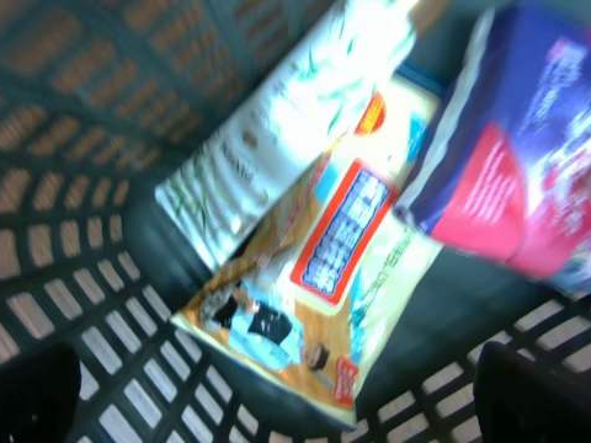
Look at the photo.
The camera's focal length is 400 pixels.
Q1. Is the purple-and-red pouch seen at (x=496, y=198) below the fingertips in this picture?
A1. no

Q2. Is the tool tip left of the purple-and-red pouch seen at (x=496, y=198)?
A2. yes

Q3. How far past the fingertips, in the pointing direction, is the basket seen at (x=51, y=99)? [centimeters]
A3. 8.9 centimeters

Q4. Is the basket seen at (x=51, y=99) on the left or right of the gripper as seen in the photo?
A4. left

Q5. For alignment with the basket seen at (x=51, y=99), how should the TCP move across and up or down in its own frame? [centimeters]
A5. left by 8.5 centimeters, up by 4.8 centimeters

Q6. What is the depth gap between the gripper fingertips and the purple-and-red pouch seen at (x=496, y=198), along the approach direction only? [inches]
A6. 4.8 inches

